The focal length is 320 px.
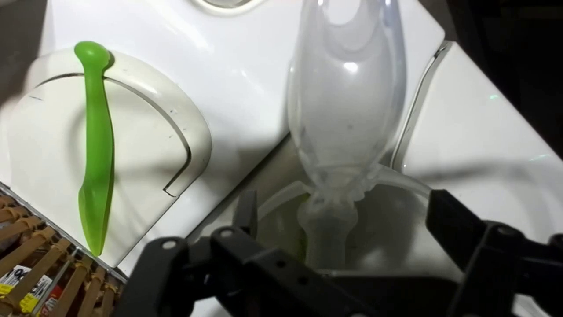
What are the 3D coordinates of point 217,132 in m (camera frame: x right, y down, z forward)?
(-0.048, -0.021, 0.237)

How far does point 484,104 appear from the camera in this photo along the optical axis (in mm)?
291

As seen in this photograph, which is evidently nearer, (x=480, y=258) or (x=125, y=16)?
(x=480, y=258)

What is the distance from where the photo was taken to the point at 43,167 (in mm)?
236

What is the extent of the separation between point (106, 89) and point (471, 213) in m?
0.22

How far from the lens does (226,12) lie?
21.8cm

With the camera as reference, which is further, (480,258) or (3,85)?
(3,85)

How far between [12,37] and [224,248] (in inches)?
8.55

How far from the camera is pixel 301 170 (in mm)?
254

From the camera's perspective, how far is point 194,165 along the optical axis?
23.6cm

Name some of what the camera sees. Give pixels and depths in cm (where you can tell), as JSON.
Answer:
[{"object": "bright green utensil", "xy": [97, 132], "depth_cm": 21.5}, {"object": "clear handle", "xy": [347, 105]}]

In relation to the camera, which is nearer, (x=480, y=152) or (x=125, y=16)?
(x=125, y=16)

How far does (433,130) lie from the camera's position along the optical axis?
0.28 m

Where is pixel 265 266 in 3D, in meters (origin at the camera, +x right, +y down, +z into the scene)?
(-0.005, 0.030, 0.090)

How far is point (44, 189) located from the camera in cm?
24.5

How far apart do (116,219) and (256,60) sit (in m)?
0.17

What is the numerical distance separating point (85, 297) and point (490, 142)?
1.175ft

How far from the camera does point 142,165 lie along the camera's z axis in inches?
9.19
